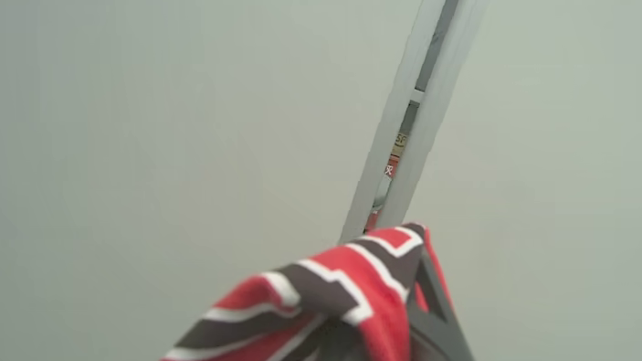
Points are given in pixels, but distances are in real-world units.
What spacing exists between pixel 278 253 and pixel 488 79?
39.3 centimetres

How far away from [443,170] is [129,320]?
495 mm

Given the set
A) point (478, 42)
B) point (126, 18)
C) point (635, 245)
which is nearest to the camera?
point (126, 18)

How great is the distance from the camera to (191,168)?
2.003 feet

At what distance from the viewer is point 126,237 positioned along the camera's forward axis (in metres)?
0.618

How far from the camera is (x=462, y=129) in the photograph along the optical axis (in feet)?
2.114

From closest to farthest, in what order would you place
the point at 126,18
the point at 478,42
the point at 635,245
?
the point at 126,18, the point at 478,42, the point at 635,245

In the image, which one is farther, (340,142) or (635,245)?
(635,245)

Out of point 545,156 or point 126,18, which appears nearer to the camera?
point 126,18

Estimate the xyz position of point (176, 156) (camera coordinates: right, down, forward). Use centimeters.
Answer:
(-18.2, -2.9, 60.4)

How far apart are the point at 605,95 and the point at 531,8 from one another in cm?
18.7

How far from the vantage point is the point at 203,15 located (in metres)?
0.569

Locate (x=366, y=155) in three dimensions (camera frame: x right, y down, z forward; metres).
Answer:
(0.066, -0.035, 0.643)

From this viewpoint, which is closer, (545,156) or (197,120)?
(197,120)

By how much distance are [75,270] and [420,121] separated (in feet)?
1.657

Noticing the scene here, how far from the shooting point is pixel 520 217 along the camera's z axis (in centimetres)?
68.9

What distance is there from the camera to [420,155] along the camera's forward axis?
25.57 inches

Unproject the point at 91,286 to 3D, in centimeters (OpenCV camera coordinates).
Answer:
(-30.4, 14.3, 62.6)

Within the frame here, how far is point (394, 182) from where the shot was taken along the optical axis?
0.657 metres

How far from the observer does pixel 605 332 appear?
30.19 inches

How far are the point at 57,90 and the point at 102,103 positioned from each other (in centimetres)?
4.8

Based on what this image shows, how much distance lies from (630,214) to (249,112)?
25.75 inches

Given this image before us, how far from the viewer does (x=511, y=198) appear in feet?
2.231
